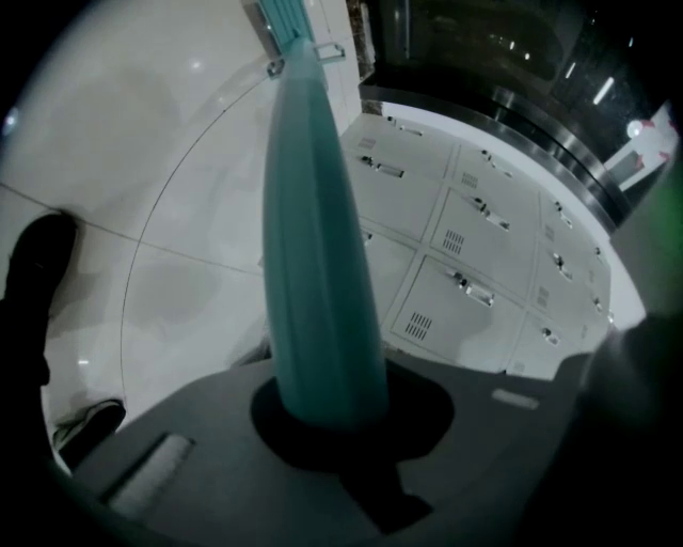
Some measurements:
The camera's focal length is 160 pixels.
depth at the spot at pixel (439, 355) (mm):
398
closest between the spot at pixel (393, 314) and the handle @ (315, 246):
handle @ (315, 246)
